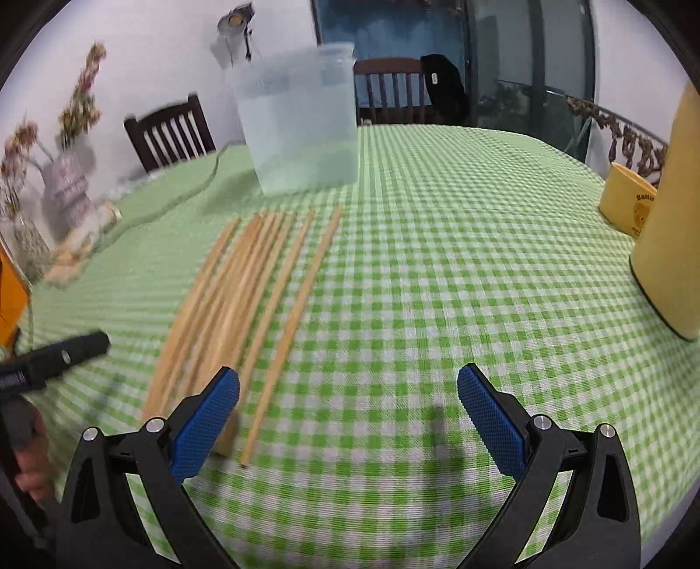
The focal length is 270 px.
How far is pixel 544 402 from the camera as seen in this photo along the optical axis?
0.11 meters

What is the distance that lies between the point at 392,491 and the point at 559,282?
0.20m

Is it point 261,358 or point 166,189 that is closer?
point 261,358

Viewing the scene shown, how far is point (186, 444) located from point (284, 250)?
189 mm

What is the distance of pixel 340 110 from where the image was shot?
0.25 metres

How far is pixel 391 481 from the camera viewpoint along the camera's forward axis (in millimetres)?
100

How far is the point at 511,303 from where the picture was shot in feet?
0.54

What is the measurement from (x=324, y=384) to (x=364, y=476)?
0.06 metres

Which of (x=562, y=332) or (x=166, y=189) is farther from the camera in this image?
(x=166, y=189)

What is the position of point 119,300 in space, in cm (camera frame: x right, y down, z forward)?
(-24.9, 1.1, 21.4)

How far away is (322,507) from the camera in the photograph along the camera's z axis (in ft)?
0.31

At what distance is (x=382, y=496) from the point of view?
9.5 cm

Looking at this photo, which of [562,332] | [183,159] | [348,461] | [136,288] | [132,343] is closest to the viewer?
[348,461]

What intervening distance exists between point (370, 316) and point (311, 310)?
0.04 meters

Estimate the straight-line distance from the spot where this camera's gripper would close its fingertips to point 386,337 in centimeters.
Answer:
3.7

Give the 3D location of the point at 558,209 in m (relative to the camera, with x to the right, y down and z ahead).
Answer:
(0.257, -0.098, 0.246)

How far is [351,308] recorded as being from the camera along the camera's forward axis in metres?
0.18

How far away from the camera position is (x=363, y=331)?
163 mm

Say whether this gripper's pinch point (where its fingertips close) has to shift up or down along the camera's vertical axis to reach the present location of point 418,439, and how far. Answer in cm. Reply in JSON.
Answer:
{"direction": "down", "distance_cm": 3.6}

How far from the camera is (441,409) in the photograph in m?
0.12

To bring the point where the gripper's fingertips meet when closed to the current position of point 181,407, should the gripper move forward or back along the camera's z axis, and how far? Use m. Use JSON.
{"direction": "back", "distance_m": 0.054}

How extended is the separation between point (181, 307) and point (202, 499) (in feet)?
0.50

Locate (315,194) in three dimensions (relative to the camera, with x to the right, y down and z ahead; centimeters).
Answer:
(-4.0, -11.4, 30.7)

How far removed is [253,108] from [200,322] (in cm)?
23.8

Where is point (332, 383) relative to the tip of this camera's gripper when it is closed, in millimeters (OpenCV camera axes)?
(-10, 14, 12)

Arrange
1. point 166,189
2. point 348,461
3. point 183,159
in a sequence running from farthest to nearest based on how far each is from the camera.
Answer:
point 183,159, point 166,189, point 348,461

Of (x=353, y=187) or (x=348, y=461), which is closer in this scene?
(x=348, y=461)
